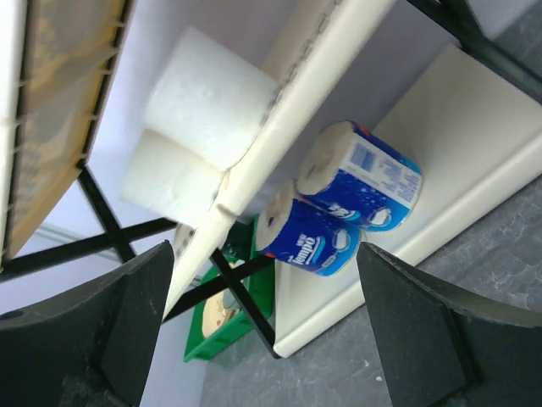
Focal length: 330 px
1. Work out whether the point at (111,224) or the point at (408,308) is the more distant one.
Out of the point at (111,224) and the point at (408,308), the one further from the camera is the point at (111,224).
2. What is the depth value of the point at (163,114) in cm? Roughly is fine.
The point at (163,114) appears at a camera distance of 30 cm.
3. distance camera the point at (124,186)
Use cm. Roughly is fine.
From the viewpoint of this photo, the point at (124,186) is 37 cm away.
